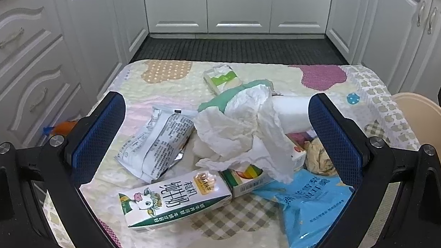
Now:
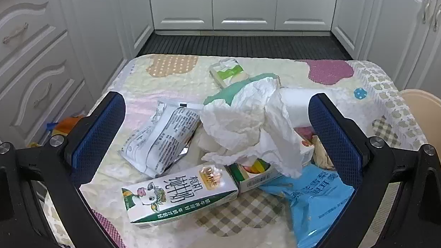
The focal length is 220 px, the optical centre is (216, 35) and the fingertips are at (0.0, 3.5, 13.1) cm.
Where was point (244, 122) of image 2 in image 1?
[237, 129]
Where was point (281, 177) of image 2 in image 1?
[273, 182]
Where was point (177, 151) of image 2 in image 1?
[172, 156]
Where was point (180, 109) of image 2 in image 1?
[175, 115]
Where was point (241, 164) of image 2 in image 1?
[234, 170]
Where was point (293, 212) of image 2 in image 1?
[286, 216]
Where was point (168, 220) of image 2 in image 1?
[164, 224]
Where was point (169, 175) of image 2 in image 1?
[164, 181]
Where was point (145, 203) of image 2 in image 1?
[141, 208]
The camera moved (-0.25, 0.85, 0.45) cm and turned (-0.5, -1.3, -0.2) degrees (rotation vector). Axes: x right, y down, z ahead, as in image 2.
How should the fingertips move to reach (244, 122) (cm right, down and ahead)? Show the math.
Same point in image 1: (237, 129)
Lens distortion: small
Without the rotation = (237, 129) rotated by (0.5, 1.3, 0.2) degrees = (242, 127)
Parallax in y = 127 - 122 = 5 px, too small to triangulate
Depth by eye ≈ 24.0 cm
Right of the camera ≈ 3.2 cm
Down from the camera ≈ 10.0 cm
Offset = (right, down, depth) - fingertips = (3.2, 10.0, 24.0) - (0.0, 3.5, 13.1) = (3.2, 6.5, 10.9) cm
Would closing now pinch that exact spot? no
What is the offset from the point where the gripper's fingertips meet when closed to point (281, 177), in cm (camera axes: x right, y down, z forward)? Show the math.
Same point in image 1: (273, 182)
Lens distortion: too large to triangulate
Depth by eye ≈ 21.0 cm
Right of the camera ≈ 7.5 cm
Down from the camera ≈ 16.5 cm
Offset = (right, down, depth) - fingertips = (7.5, 16.5, 21.0) - (0.0, 3.5, 13.1) = (7.5, 13.0, 7.9) cm
Would closing now pinch that exact spot? no
